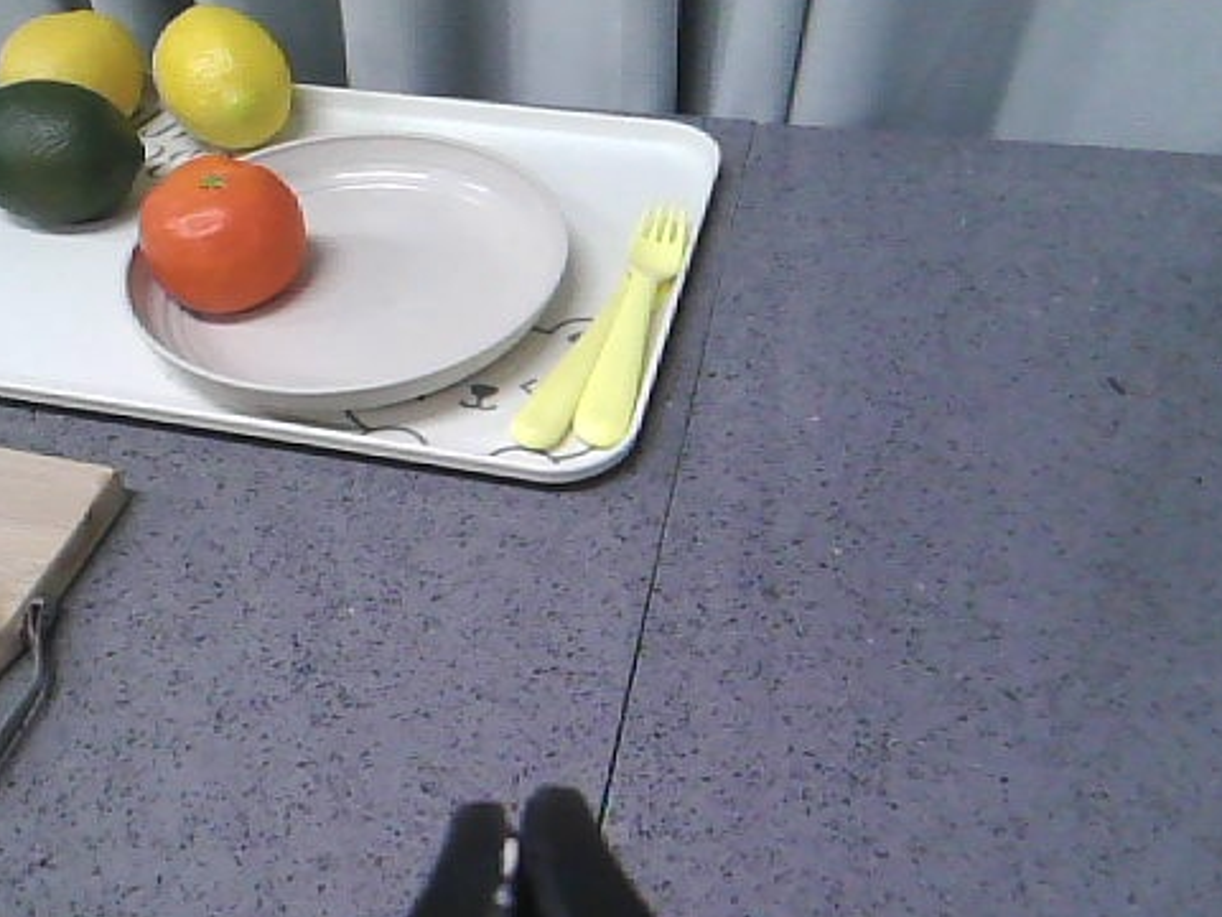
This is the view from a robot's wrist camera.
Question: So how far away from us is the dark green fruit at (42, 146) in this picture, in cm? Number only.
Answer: 58.5

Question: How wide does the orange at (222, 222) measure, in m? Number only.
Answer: 0.068

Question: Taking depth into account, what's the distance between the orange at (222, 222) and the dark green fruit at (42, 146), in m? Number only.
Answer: 0.118

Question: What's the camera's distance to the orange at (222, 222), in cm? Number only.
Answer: 53.4

